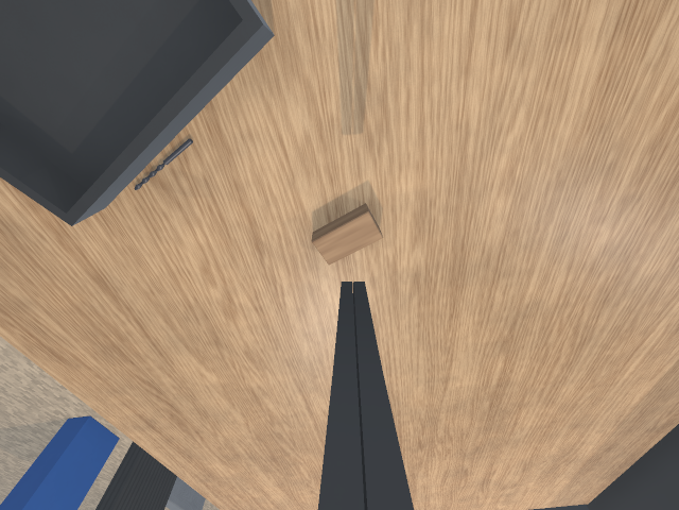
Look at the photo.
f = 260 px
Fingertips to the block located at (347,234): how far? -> 2.2 in
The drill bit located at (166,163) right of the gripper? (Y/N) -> N
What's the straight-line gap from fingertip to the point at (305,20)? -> 6.0 in
